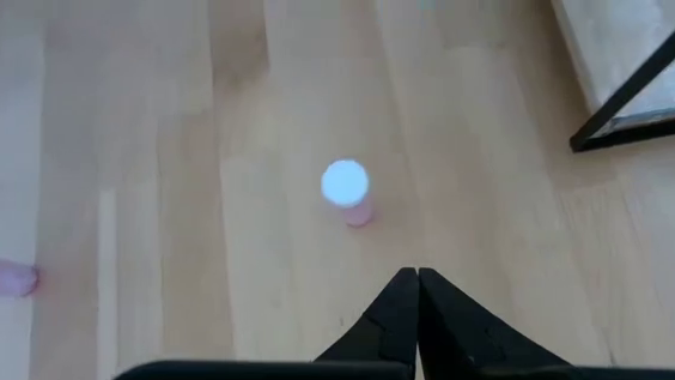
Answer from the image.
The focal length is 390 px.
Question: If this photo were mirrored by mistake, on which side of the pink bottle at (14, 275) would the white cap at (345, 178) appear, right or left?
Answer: left

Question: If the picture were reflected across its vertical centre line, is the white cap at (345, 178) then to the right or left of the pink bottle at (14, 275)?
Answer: left

